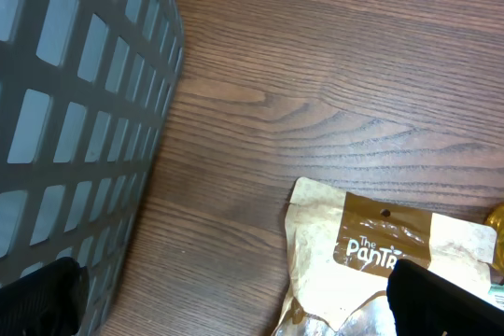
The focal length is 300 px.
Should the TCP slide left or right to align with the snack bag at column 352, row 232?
Confirmed: right.
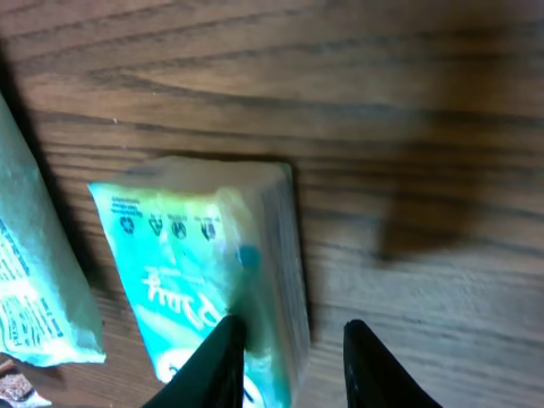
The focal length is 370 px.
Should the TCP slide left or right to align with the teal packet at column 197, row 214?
Confirmed: left.
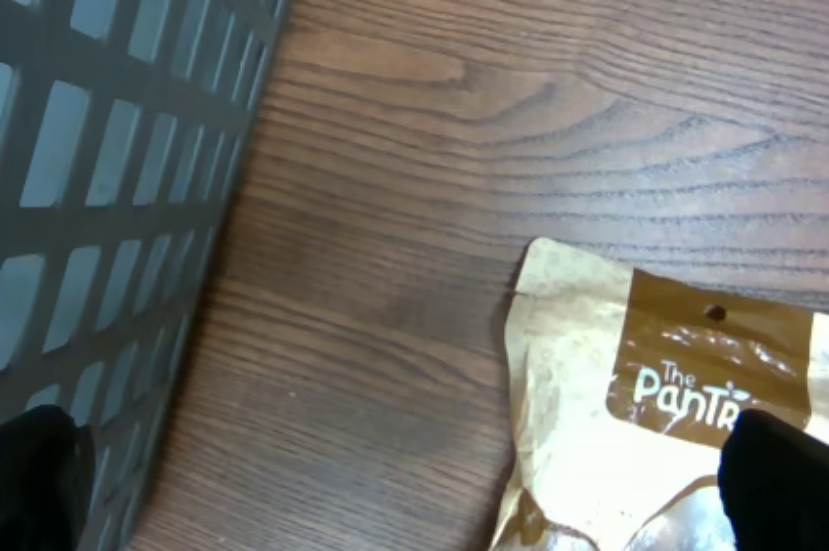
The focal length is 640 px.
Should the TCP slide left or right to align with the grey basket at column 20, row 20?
Confirmed: left.
